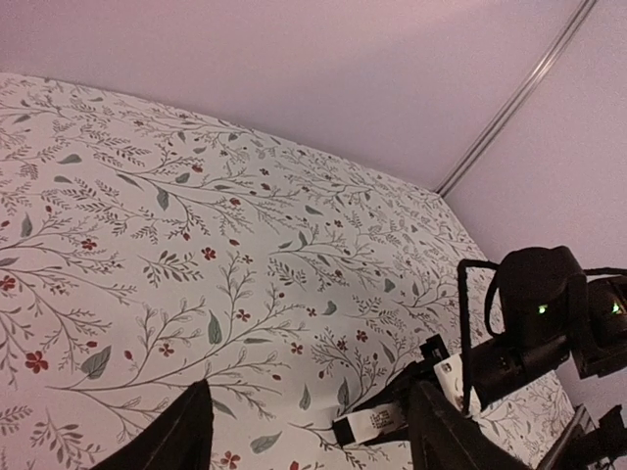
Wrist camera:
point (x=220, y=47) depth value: 48.6 cm
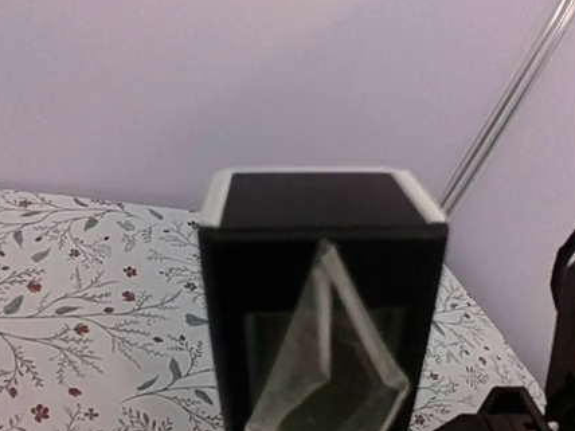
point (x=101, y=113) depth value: 54.1 cm
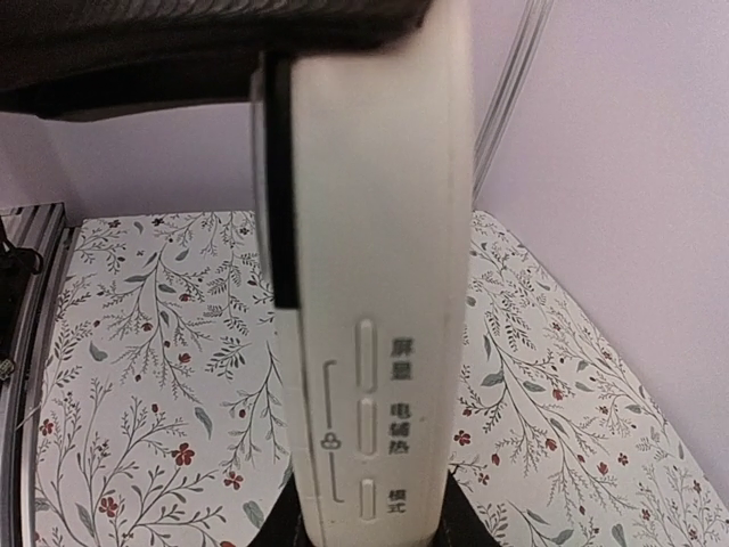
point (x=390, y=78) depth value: 3.9 cm
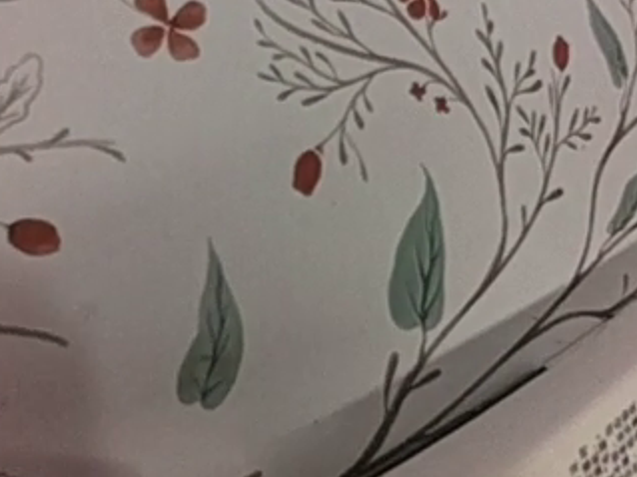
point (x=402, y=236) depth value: 13.2 cm
